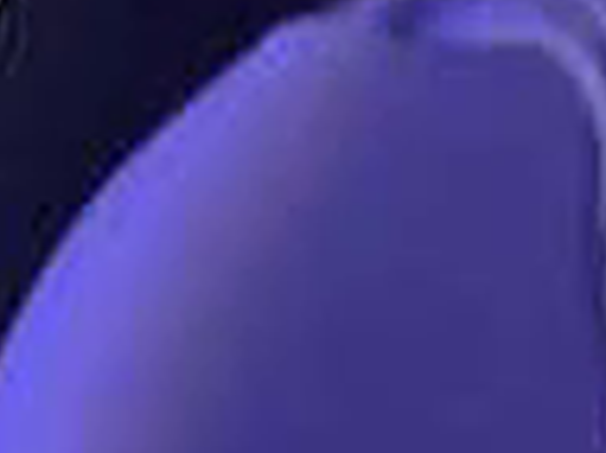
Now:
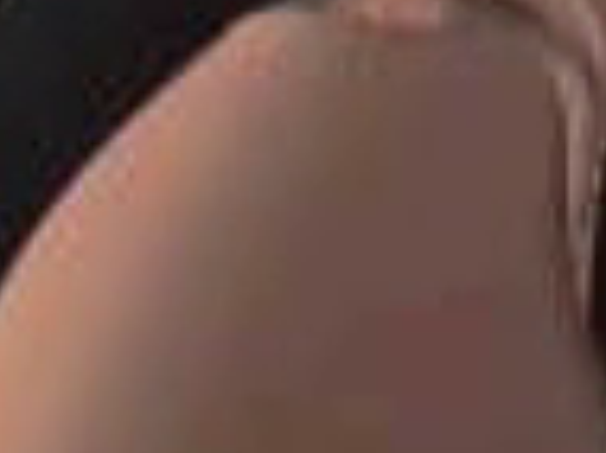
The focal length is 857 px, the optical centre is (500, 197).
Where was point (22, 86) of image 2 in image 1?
out of view
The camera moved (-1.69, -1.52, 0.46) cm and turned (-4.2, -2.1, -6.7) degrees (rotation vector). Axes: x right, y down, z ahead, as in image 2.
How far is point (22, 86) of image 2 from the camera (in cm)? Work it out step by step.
Same point in image 1: out of view, so can't triangulate
Estimated depth ~ 115.8 cm
